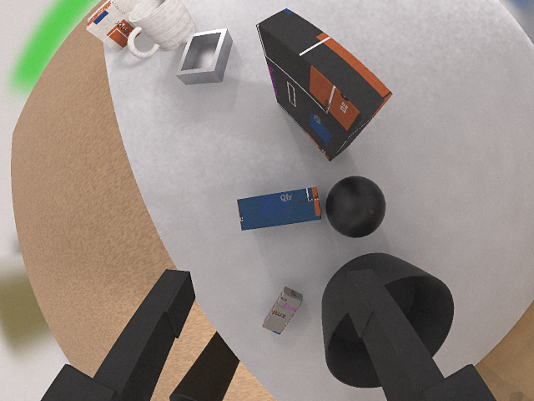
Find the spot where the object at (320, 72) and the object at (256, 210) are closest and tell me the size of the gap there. approx. 0.034 meters
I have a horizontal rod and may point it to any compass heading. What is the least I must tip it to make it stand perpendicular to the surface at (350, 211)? approx. 64 deg
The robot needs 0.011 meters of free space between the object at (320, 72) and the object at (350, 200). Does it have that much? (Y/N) Y
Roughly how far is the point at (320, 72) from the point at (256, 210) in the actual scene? approx. 0.125 meters
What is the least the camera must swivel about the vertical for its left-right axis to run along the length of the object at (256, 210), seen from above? approx. 9 deg
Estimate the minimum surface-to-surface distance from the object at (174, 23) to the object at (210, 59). approx. 0.025 meters
